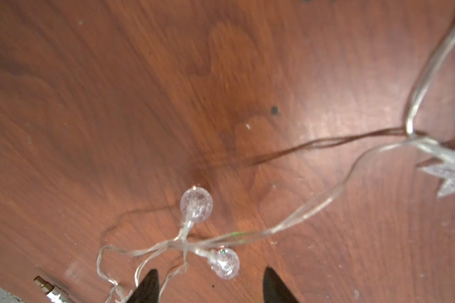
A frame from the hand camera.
Q1. Figure out the distance from the fingertips to the bulb at 224,258.
A1. 4.1 centimeters.

